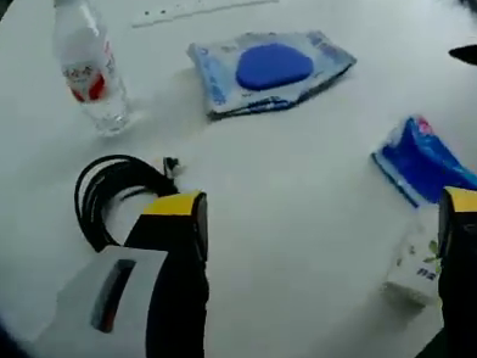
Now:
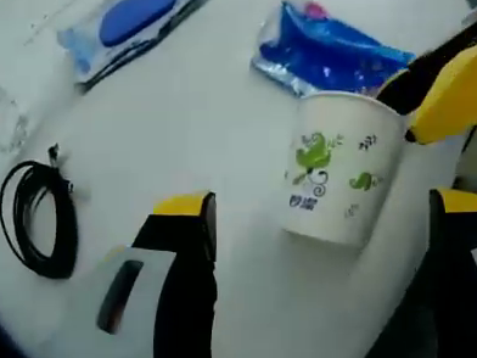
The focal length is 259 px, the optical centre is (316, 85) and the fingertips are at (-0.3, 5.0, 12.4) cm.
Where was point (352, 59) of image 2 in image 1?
[446, 176]
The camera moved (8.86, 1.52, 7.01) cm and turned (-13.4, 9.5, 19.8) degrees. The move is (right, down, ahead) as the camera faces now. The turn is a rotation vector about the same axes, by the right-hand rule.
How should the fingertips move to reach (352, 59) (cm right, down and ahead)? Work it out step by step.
Same point in image 1: (446, 176)
Lens distortion: too large to triangulate
Estimated depth ≈ 22.1 cm
Right of the camera = (x − centre x) × depth / focal length = (352 − 316) × 22.1 / 259 = 3.1 cm
Down from the camera = (y − centre y) × depth / focal length = (59 − 85) × 22.1 / 259 = -2.2 cm
Offset = (right, down, depth) − fingertips = (3.1, -2.2, 22.1) − (-0.3, 5.0, 12.4) = (3.4, -7.2, 9.7) cm
Between the fingers? no
